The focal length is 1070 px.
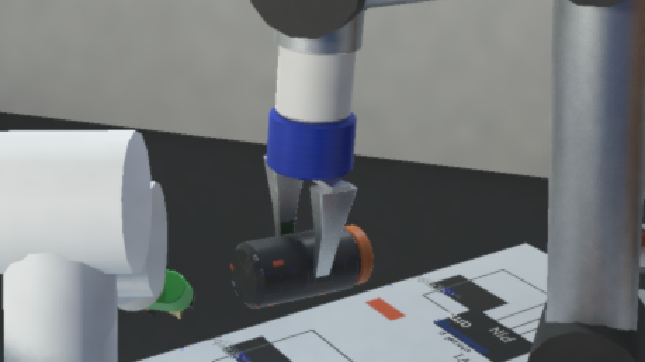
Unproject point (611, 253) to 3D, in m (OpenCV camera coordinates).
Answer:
(0.250, 0.063, 0.923)

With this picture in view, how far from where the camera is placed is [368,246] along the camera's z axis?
1.08 metres

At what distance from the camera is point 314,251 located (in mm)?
1043

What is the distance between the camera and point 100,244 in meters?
0.68

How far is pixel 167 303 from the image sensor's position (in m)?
1.00

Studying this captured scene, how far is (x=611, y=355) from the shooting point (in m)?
0.93

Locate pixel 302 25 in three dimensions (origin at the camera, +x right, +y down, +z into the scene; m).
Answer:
(-0.017, -0.135, 0.929)

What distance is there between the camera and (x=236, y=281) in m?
1.05

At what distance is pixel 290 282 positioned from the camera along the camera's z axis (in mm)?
1026

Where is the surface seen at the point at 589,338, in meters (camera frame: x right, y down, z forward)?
(0.233, 0.138, 0.934)

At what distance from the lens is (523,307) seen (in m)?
1.29

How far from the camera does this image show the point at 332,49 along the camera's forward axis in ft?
3.12
